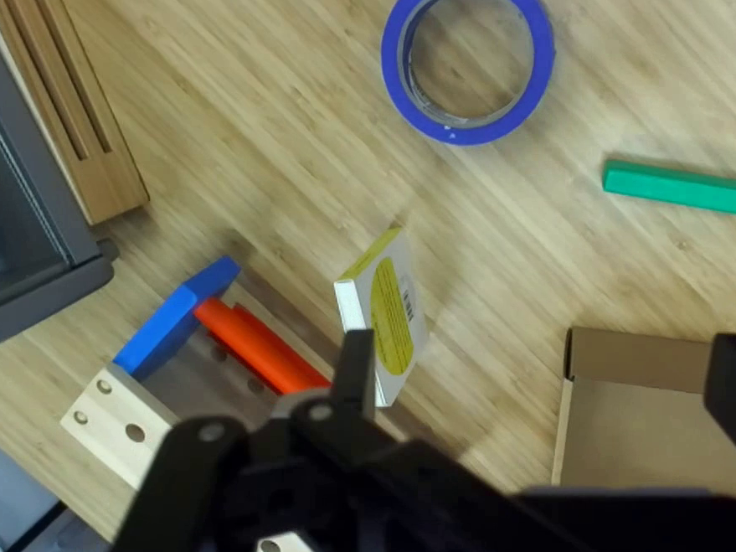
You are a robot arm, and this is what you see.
Which is nearer in depth, the spot at pixel (x=446, y=348) or the spot at pixel (x=53, y=286)?
the spot at pixel (x=53, y=286)
Which is nearer in depth, the spot at pixel (x=232, y=436) or the spot at pixel (x=202, y=145)?
the spot at pixel (x=232, y=436)
Which is nearer in depth, the spot at pixel (x=69, y=365) or the spot at pixel (x=337, y=235)?
the spot at pixel (x=337, y=235)
How far is the spot at pixel (x=69, y=365) away from the spot at pixel (x=337, y=235)? (Unit: centimeters)
30.2 cm
Judge whether the spot at pixel (x=306, y=5) lies more than 30 cm away from the camera. (yes/no)
yes
What's the straight distance from the spot at pixel (x=53, y=286) over to the spot at pixel (x=306, y=5)? (Unit: centimeters)
23.6 cm
